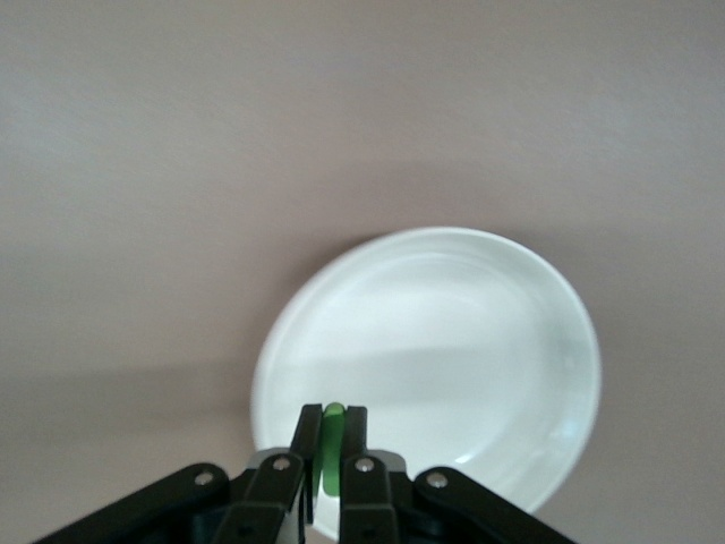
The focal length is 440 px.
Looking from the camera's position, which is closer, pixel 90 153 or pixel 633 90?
pixel 90 153

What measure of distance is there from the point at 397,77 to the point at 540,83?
0.08 metres

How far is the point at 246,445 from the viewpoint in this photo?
261 millimetres

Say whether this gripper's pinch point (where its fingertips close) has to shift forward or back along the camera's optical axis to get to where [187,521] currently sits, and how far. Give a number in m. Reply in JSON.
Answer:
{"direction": "back", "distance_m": 0.064}

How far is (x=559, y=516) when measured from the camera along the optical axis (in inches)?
11.75

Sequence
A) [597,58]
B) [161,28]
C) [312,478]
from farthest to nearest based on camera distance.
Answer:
[597,58], [161,28], [312,478]

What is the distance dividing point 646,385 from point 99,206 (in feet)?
1.15

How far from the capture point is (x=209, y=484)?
0.11m

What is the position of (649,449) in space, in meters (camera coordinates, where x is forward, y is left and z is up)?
(0.299, -0.196, -0.121)

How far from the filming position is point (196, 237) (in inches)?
9.30

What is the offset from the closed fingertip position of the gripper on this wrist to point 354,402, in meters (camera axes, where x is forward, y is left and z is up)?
(0.095, -0.004, -0.017)

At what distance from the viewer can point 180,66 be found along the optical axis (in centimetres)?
22.1

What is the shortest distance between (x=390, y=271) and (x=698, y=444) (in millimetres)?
257

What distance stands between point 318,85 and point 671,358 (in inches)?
11.10

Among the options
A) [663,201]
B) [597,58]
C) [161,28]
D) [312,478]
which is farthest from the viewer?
[663,201]

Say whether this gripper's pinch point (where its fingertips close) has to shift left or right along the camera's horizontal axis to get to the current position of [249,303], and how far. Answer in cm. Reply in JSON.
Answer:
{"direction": "left", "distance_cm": 5.4}

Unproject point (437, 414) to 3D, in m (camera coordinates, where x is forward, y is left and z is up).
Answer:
(0.268, -0.044, -0.086)

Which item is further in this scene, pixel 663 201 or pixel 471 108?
pixel 663 201

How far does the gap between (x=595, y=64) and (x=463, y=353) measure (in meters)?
0.18

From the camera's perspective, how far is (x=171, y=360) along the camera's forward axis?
24.6 cm

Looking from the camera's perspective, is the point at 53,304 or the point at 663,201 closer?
the point at 53,304

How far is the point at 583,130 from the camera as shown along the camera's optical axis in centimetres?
25.4

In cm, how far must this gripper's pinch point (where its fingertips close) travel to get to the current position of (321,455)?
2.0

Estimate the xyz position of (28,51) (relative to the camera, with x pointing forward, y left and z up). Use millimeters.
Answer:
(211, 163, 108)

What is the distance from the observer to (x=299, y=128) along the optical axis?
9.19 inches

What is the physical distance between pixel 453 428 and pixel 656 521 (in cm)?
17.7

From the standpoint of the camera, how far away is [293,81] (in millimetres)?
229
